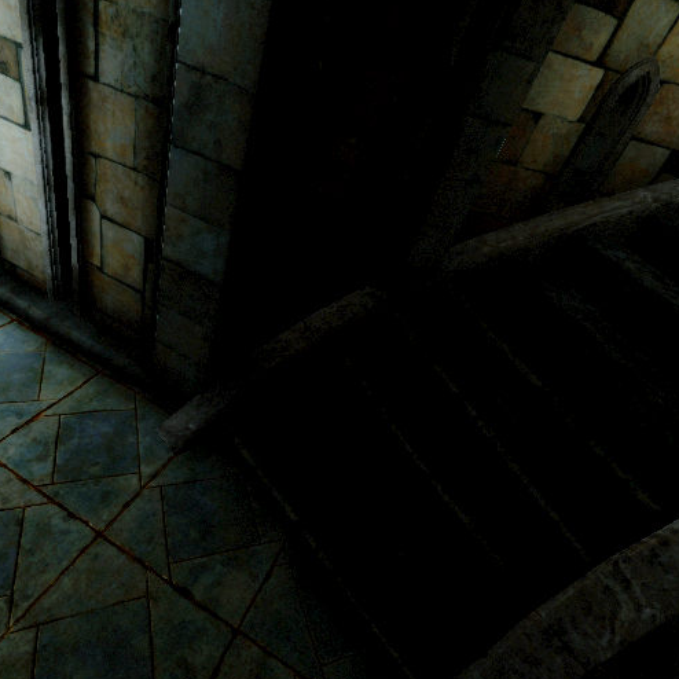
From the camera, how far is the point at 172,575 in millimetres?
2433

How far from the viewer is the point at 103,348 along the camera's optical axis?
10.9 ft

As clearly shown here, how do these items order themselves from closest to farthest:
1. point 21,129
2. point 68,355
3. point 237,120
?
point 237,120, point 21,129, point 68,355

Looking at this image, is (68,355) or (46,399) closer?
(46,399)

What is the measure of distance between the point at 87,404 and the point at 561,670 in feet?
10.3

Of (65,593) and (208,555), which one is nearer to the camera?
(65,593)

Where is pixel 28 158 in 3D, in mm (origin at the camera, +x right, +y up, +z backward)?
(-2275, 1317, -2942)

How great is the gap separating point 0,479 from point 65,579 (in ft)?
2.53

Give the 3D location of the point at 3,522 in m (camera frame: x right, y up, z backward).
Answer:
(-1.89, -1.02, -2.32)

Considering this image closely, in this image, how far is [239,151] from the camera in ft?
7.11

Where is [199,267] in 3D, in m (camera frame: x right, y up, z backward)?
(-0.87, 0.45, -2.62)

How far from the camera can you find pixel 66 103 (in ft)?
8.37

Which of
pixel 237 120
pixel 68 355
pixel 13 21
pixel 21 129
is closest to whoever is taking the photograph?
pixel 237 120

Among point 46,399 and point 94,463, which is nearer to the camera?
point 94,463

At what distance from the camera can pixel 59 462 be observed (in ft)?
8.80

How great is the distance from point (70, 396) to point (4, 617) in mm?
1440

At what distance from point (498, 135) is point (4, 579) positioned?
378 cm

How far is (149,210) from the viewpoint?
9.16 feet

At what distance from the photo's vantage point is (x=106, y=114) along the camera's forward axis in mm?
2548

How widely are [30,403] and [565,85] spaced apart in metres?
4.40

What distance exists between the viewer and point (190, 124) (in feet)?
7.15

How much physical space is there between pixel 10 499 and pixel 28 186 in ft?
7.34

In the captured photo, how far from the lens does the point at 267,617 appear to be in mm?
2443
